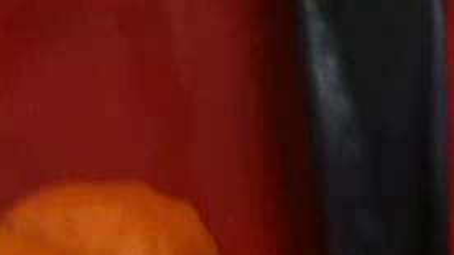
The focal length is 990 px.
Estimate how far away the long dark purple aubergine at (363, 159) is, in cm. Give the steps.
True size ≈ 3.3 cm
Endpoints: (316, 164), (447, 151)
Apparent size = √((447 − 316)² + (164 − 151)²) = 132 px
Distance from the camera = focal length × true size / apparent size = 990 × 3.3 / 132 = 24.8 cm
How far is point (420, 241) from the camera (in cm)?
24.7
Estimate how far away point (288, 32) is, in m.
0.280
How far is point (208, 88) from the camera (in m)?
0.280
